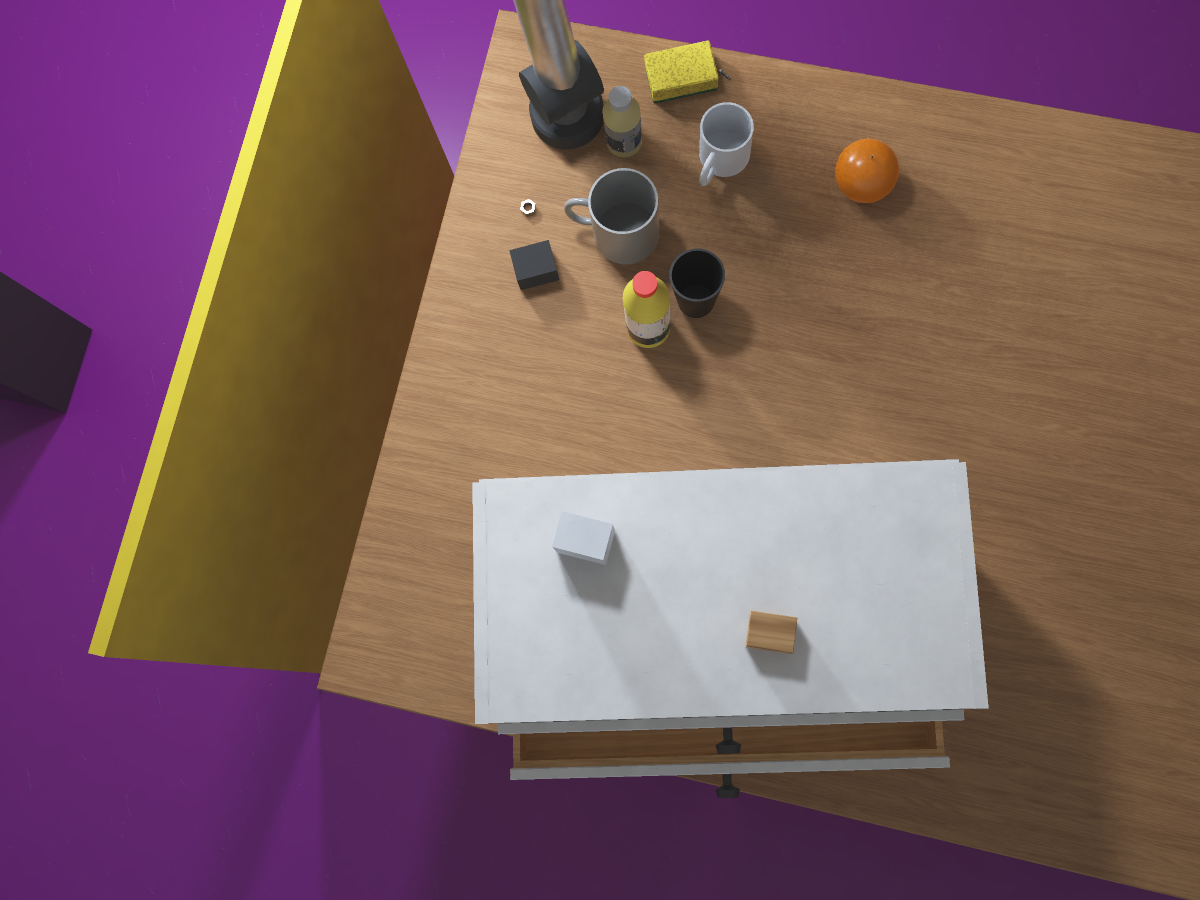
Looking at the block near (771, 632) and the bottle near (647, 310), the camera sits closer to the block.
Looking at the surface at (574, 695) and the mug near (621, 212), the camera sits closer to the surface at (574, 695).
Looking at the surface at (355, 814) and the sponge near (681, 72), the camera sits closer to the sponge near (681, 72).
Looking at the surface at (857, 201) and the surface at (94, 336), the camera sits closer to the surface at (857, 201).
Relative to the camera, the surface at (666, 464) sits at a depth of 5 ft.
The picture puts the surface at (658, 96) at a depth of 6 ft.
